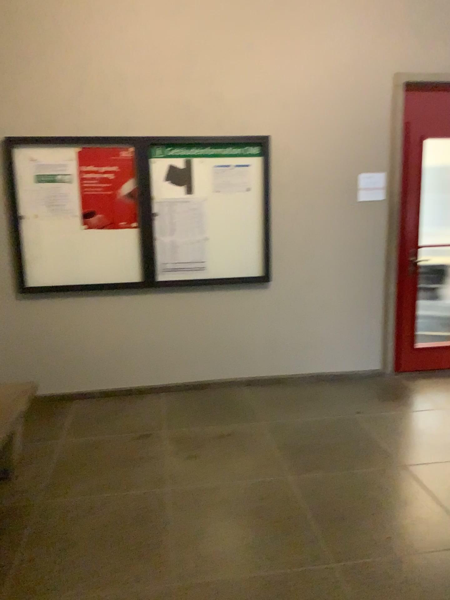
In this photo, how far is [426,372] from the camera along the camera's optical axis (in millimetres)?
4277

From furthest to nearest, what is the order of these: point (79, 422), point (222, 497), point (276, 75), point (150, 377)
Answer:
point (150, 377) > point (276, 75) > point (79, 422) > point (222, 497)

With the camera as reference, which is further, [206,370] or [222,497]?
[206,370]

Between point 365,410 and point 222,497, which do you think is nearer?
point 222,497

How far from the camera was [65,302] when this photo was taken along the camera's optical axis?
3.84 metres

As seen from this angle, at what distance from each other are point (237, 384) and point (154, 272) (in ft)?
3.78

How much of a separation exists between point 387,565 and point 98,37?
3.65 meters

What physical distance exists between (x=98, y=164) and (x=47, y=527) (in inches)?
97.0

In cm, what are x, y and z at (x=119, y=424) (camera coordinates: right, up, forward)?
(-72, -90, 343)

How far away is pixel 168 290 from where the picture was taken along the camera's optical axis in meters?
3.92

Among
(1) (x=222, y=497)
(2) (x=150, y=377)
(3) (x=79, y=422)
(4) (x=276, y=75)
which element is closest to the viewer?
(1) (x=222, y=497)

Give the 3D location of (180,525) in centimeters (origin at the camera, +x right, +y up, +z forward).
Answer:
(-21, -109, 234)

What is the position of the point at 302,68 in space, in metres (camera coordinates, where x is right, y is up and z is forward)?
(0.59, 1.70, 3.75)

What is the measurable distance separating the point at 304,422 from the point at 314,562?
1352 millimetres

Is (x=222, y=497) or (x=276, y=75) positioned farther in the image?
(x=276, y=75)

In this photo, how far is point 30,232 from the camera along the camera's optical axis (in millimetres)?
3709

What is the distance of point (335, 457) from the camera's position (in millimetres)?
2914

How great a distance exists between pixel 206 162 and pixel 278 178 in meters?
0.58

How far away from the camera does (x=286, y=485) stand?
2643mm

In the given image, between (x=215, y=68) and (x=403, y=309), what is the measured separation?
8.06ft

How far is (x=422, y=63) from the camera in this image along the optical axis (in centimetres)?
386

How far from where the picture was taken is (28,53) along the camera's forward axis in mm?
3498

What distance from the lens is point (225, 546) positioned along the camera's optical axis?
219cm
